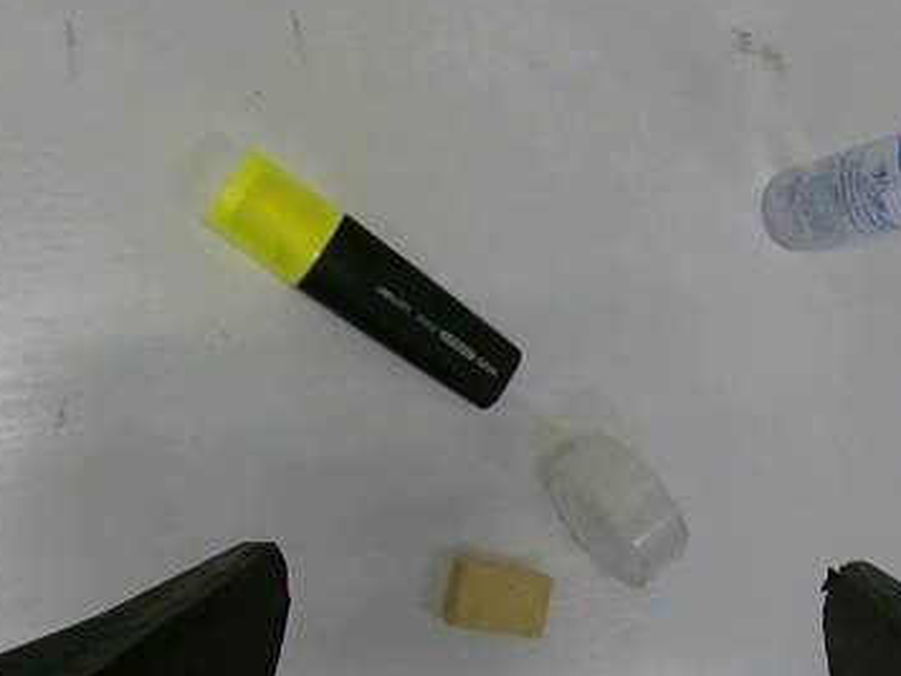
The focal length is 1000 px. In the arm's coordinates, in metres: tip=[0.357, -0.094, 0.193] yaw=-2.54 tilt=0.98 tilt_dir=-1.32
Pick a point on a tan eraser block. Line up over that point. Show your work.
Tan eraser block: at (492, 596)
Going straight down, the gripper lands at: (305, 521)
Gap right in the picture ≈ 0.058 m
Gap up in the picture ≈ -0.024 m
Picture right, in the arm's axes = (cos(yaw), sin(yaw)) = (cos(-2.54), sin(-2.54)) = (-0.824, -0.566)
Picture up, in the arm's axes = (-sin(yaw), cos(yaw)) = (0.566, -0.824)
Move = gap right × picture right + gap up × picture up = 0.058 × (-0.824, -0.566) + (-0.024) × (0.566, -0.824) = (-0.061, -0.013) m
Target = tip + move = (0.357, -0.094) + (-0.061, -0.013) = (0.296, -0.107) m
Distance to move = √((-0.061)² + (-0.013)²) = 0.062 m
Lined up already (within 0.02 m)? 0.062 ≥ 0.02, so no
